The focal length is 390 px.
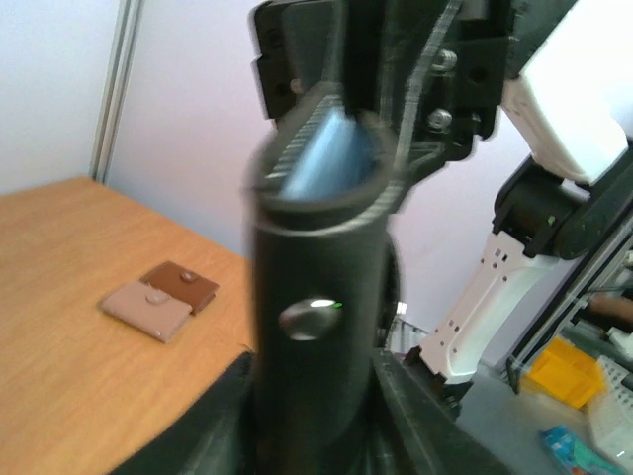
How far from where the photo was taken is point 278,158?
0.061 metres

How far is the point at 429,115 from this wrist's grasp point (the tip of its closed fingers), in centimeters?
10.8

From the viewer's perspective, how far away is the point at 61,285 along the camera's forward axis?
557 mm

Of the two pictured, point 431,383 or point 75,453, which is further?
point 431,383

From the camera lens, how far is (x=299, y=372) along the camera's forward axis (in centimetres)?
6.4

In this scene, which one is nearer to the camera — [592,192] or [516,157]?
[592,192]

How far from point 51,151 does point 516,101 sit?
0.801 metres

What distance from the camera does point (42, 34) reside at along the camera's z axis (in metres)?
0.618

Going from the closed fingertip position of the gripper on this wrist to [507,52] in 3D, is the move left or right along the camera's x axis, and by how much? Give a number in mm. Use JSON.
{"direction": "right", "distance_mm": 77}

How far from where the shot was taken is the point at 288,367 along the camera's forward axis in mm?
64

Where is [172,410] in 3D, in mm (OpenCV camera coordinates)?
(-169, 210, 461)

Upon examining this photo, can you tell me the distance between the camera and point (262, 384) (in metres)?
0.071

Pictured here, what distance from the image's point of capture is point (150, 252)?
2.331 ft

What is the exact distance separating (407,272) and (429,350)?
32.7 centimetres

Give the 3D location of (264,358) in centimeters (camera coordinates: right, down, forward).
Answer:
(-0.8, 2.1, 6.5)

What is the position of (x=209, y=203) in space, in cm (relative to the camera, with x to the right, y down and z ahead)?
(-22.9, -6.9, 85.2)

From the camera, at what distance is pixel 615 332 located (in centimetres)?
123.3

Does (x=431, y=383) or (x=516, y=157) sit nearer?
(x=431, y=383)

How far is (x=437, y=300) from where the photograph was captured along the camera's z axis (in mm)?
829

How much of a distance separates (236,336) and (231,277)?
0.158m

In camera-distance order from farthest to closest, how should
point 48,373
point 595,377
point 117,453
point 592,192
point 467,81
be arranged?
point 595,377 > point 48,373 > point 117,453 > point 592,192 > point 467,81

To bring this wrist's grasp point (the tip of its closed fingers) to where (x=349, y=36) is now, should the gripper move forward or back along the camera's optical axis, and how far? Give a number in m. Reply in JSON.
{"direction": "forward", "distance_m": 0.026}

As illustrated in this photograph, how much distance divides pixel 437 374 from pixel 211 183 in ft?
1.932

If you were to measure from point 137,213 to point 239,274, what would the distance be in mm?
258

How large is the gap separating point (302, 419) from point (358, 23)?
11.4cm

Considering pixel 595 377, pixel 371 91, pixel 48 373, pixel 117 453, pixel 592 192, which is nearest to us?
pixel 371 91

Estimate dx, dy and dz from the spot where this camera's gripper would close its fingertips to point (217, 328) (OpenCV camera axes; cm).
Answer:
(-15.3, 11.4, 51.5)
